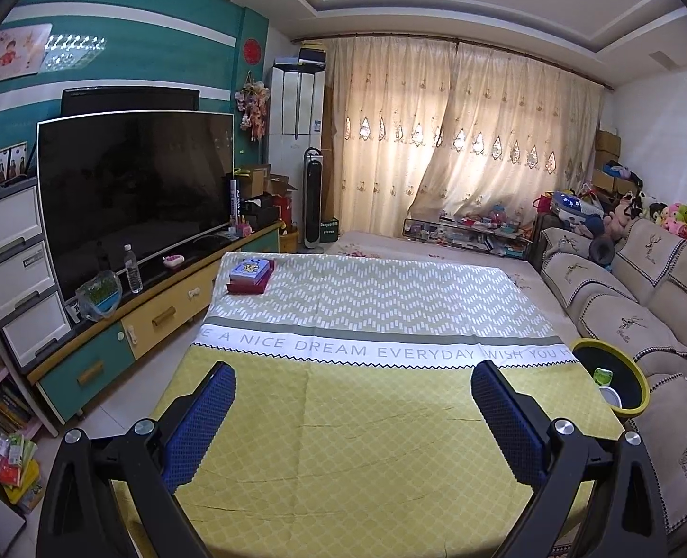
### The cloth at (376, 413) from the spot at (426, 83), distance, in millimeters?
3062 mm.

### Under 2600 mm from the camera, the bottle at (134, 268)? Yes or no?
Yes.

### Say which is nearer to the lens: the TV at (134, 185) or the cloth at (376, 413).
The cloth.

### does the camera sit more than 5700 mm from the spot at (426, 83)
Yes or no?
No.

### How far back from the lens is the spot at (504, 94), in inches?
84.4 in.

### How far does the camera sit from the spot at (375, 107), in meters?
2.603 m.

